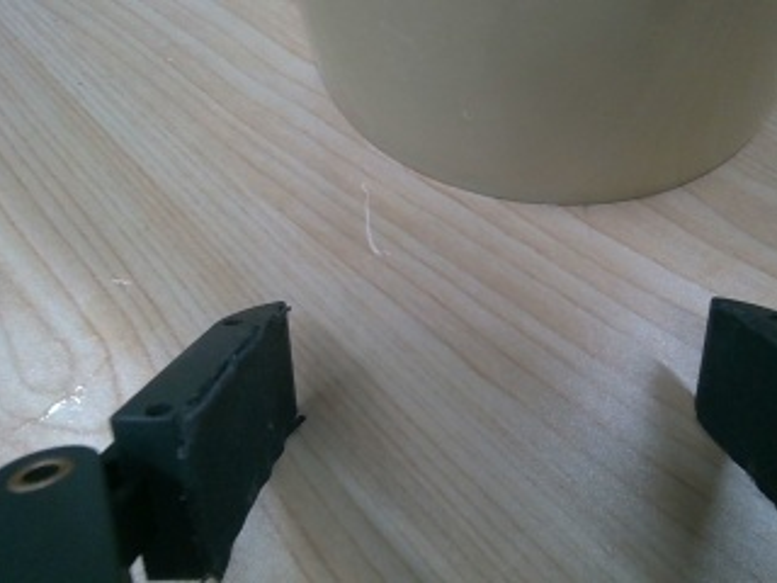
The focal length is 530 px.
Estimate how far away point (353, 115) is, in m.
0.13
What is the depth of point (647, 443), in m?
0.10
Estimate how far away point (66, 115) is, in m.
0.14
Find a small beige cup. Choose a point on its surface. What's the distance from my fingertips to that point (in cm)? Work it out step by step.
Where the fingertips would meet: pixel (492, 321), depth: about 11.2 cm
Small beige cup: pixel (566, 103), depth: about 10.1 cm
Ahead = object depth - fingertip depth = 10.1 - 11.2 = -1.1 cm
Right of the fingertips: about 1.3 cm
Down from the fingertips: about -4.3 cm
Total distance = sqrt(ahead^2 + right^2 + down^2) = sqrt((-1.1)^2 + 1.3^2 + (-4.3)^2) = 4.6 cm
